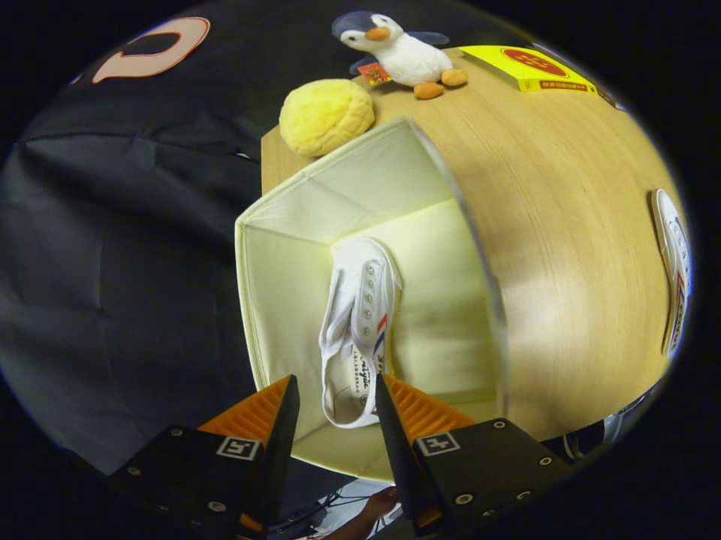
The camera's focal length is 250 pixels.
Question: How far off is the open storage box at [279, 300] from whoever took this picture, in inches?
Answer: Estimated at 9.0 in.

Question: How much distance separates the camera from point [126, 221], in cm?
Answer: It's 46.3 cm away.

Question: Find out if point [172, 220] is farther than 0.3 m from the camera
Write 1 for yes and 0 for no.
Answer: 1

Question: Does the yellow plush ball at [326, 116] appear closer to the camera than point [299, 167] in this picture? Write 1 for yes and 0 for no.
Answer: 1

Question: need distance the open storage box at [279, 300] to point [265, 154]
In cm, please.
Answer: Estimated: 50.8 cm.

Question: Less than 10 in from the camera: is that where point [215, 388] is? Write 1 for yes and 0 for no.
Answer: 0

